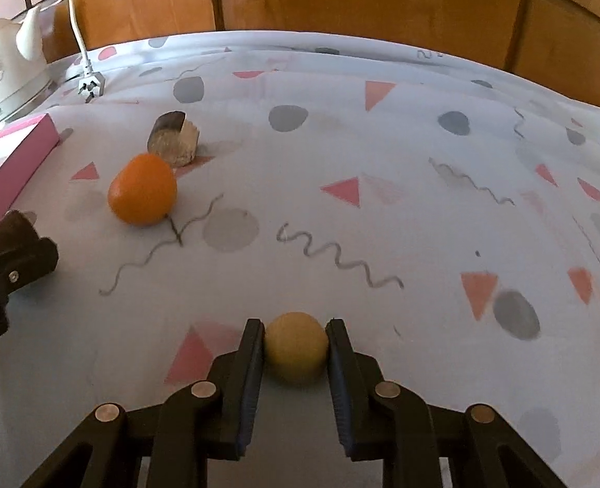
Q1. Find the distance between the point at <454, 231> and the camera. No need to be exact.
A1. 165 millimeters

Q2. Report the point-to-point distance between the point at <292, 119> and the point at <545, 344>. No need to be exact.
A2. 221 millimeters

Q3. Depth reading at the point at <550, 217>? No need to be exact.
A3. 175 millimeters

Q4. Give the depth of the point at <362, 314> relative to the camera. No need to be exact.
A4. 133 millimeters

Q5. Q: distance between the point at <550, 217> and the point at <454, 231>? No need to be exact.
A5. 93 millimeters

